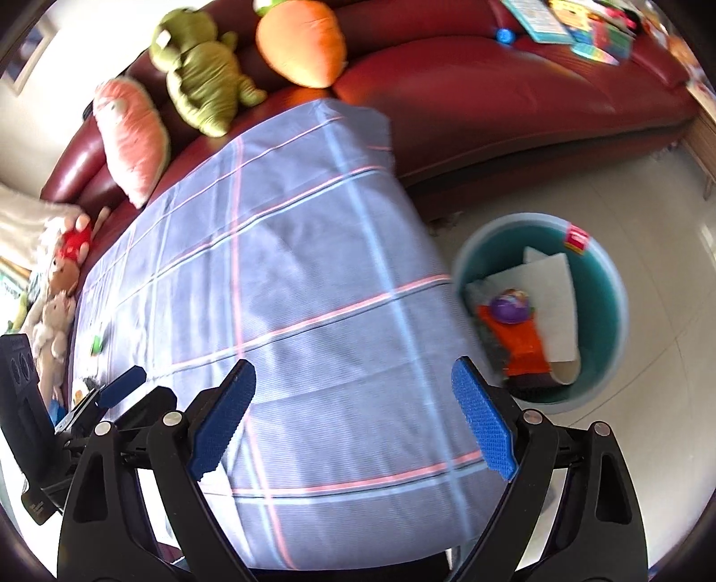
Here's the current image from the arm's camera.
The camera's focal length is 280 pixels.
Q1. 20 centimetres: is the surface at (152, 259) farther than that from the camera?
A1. yes

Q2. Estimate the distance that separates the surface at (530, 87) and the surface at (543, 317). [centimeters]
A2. 50.8

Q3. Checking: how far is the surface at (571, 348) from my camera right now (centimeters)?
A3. 23.2

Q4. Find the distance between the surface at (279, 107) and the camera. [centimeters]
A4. 60.4

